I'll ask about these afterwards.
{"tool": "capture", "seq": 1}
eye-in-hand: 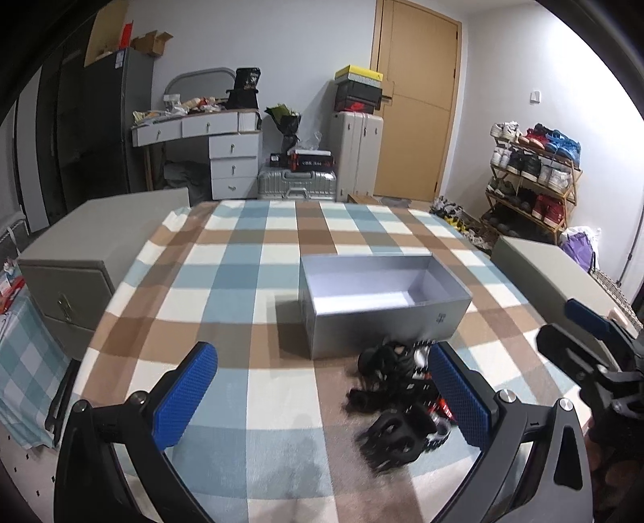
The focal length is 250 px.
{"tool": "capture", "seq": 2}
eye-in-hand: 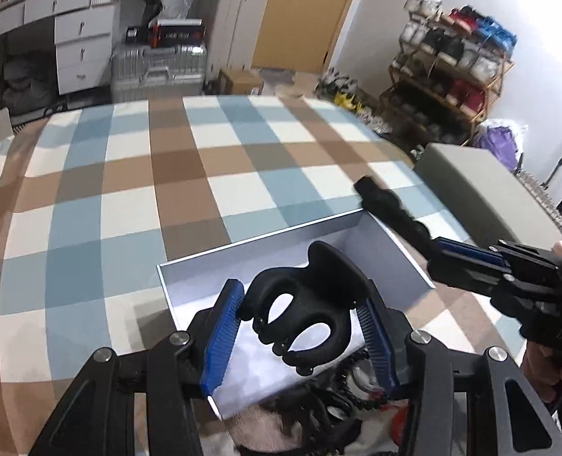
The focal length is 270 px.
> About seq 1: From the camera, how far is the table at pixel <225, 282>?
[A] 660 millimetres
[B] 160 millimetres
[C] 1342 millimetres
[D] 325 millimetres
D
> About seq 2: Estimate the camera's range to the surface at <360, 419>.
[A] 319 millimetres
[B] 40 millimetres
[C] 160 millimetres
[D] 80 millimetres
C
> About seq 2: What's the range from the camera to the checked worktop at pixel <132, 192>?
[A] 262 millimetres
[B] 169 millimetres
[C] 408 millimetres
A
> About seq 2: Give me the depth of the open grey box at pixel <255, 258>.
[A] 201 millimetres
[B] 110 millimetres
A
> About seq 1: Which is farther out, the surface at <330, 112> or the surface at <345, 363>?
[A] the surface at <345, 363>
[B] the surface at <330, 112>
B
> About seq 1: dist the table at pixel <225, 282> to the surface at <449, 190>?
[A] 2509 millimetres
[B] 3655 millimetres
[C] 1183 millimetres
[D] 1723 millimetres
A
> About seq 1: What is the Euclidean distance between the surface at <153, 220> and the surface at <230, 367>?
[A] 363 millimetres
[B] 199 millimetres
A
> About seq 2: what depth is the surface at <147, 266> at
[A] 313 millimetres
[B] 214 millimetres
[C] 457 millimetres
B
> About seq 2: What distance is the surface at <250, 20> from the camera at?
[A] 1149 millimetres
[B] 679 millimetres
A
